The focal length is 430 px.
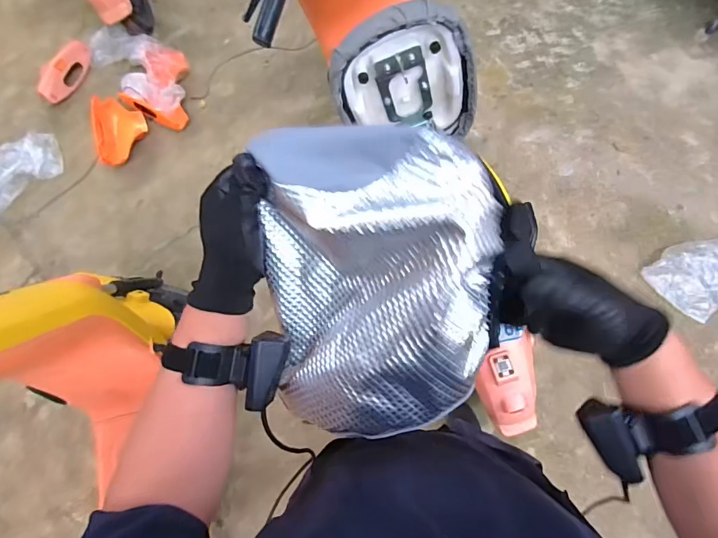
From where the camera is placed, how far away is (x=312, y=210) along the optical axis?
32.2 cm

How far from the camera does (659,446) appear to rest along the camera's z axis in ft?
1.112

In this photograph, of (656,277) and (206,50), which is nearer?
(656,277)

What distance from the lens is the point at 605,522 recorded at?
3.854 ft

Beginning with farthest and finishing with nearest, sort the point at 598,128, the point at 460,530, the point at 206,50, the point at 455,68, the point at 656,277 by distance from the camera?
the point at 206,50, the point at 598,128, the point at 656,277, the point at 455,68, the point at 460,530

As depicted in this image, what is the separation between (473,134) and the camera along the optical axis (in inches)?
69.69

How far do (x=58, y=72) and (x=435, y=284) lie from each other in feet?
7.480

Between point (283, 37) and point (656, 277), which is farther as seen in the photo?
point (283, 37)

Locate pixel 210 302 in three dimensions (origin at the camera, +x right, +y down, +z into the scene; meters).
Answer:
(-0.134, 0.030, 0.396)

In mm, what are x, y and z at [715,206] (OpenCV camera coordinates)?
(1405, -245, 1631)

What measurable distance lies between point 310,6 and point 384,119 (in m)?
0.503

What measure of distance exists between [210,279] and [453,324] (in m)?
0.224

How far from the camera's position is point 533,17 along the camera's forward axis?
1986mm

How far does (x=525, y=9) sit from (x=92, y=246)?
2.170 meters

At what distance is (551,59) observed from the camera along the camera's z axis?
1.931 m

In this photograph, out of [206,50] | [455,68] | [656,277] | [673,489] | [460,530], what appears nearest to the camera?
[460,530]

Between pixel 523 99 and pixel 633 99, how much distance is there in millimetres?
444

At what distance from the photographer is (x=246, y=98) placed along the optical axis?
75.70 inches

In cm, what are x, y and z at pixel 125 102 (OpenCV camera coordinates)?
(-96.5, -69.2, 181.7)

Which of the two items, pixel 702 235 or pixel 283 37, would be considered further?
pixel 283 37

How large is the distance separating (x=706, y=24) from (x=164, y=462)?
8.564 ft

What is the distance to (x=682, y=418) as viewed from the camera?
0.324 m

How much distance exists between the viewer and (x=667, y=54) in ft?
6.163
